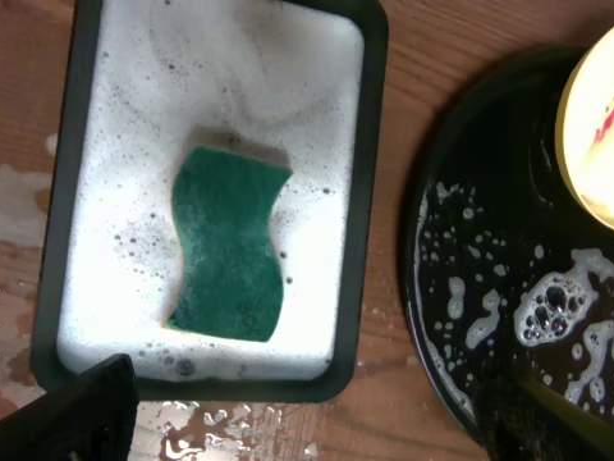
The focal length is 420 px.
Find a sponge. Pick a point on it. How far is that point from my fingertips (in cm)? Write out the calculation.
Where the fingertips would meet: at (301, 378), depth ≈ 9.5 cm
Sponge: at (229, 243), depth ≈ 25.9 cm
Forward = object depth - fingertip depth = 25.9 - 9.5 = 16.4 cm
Right of the fingertips ≈ -4.6 cm
Down from the fingertips ≈ -2.6 cm
Straight-line distance = sqrt(forward^2 + right^2 + down^2) = sqrt(16.4^2 + (-4.6)^2 + (-2.6)^2) = 17.2 cm
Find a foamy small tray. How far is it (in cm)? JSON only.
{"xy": [322, 192], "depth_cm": 29.3}
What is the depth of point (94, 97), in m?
0.253
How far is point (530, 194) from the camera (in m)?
0.344
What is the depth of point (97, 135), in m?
0.254
